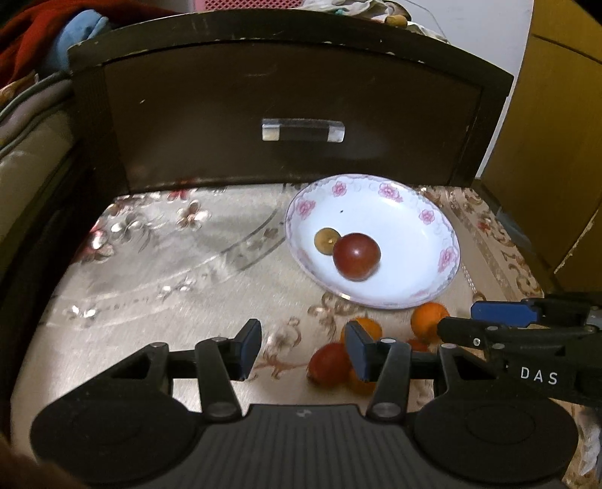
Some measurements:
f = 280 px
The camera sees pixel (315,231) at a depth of 0.29 metres.
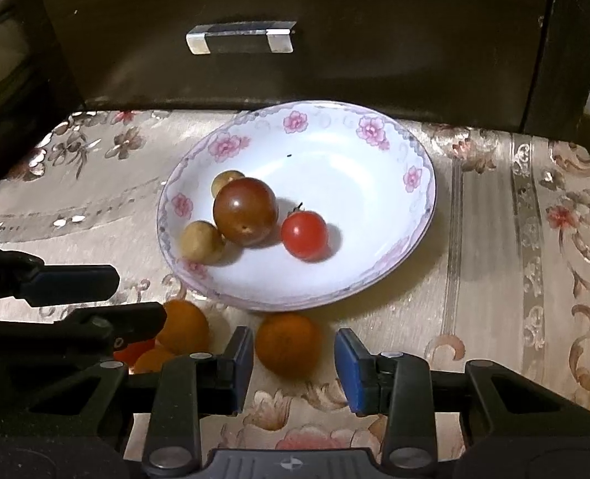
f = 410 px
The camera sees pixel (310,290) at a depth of 0.23 metres.
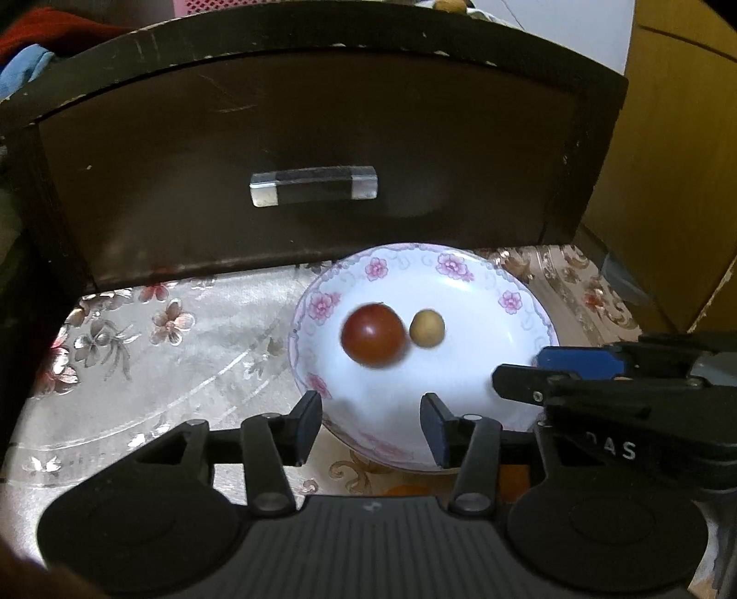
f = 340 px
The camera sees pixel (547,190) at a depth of 0.27 metres.
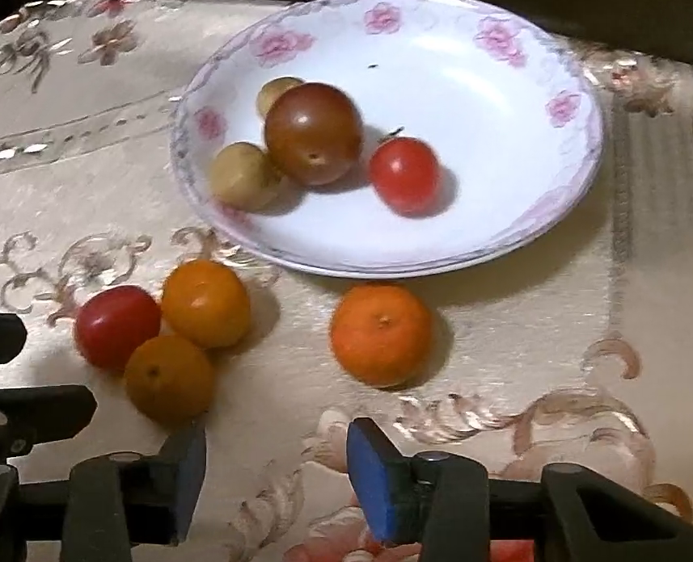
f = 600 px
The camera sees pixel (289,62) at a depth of 0.29 metres.
